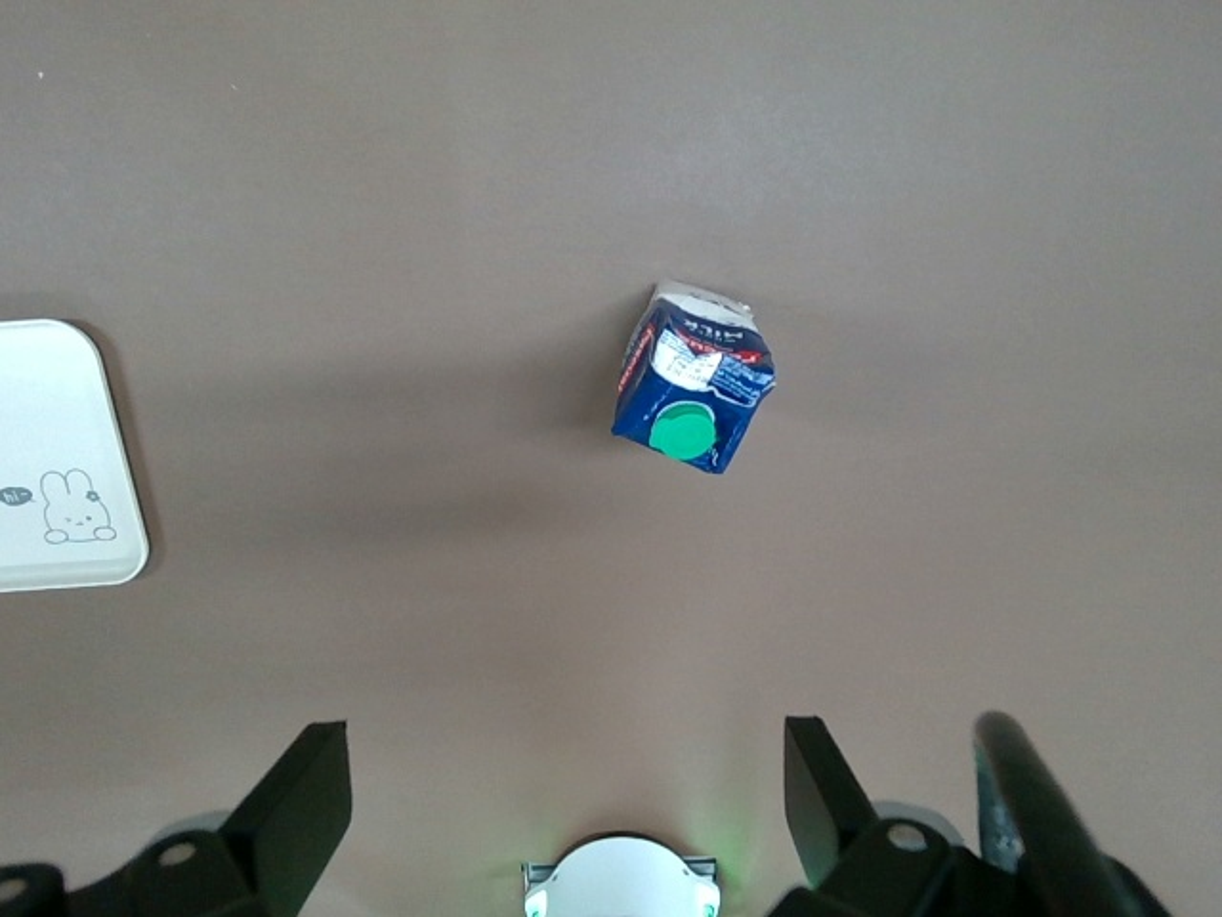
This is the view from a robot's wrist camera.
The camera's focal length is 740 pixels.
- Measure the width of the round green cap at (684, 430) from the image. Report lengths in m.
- 0.033 metres.
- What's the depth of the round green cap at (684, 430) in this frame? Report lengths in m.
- 0.385 metres.
